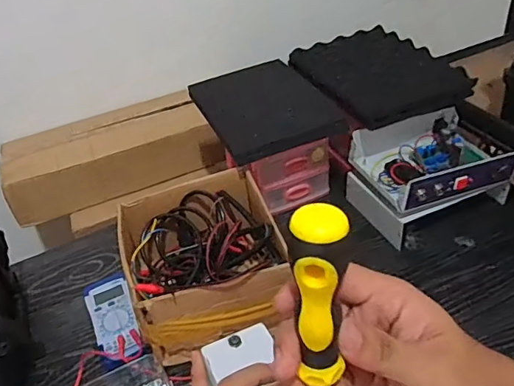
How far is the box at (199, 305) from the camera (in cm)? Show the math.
Opposite edges: (135, 198), (186, 362)
Actual size: about 23.9 cm
Size in the image = sqrt((186 - 135)^2 + (362 - 198)^2) = 172 px
Focal length: about 480 px
Depth = focal length * actual size / size in the image = 480 * 23.9 / 172 = 66.7 cm
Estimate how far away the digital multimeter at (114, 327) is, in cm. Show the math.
Opposite edges: (103, 280), (127, 361)
Actual size: about 11.8 cm
Size in the image = sqrt((127 - 103)^2 + (361 - 280)^2) = 84 px
Depth = focal length * actual size / size in the image = 480 * 11.8 / 84 = 67.4 cm
